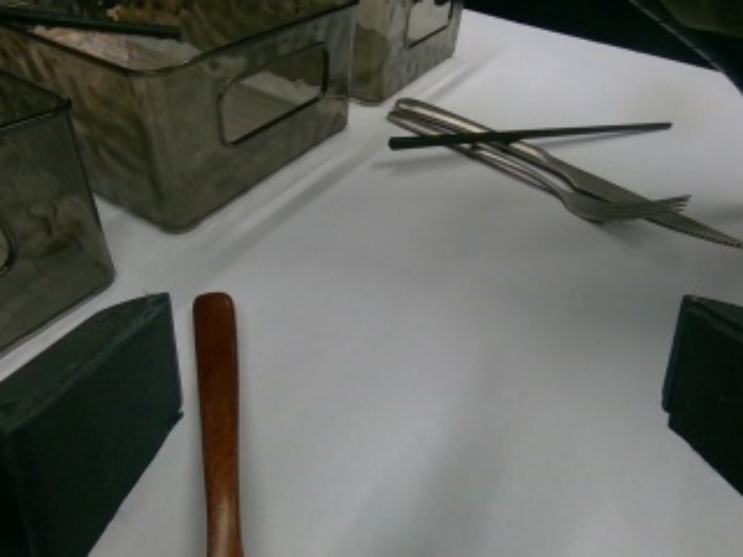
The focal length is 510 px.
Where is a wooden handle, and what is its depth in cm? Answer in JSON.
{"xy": [219, 418], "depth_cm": 16.5}
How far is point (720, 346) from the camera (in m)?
0.072
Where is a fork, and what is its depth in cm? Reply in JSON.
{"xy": [593, 207], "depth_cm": 28.3}
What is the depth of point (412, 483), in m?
0.163
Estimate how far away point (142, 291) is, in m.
0.210
